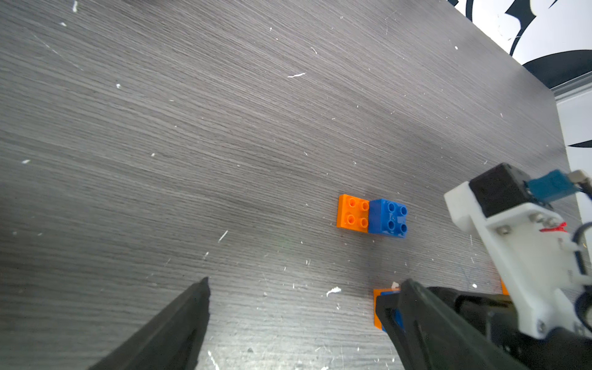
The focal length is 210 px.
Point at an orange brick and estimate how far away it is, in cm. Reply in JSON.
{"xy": [352, 210], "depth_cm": 21.3}
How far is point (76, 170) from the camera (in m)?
0.143
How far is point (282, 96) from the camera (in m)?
0.221
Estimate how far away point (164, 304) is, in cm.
14.6
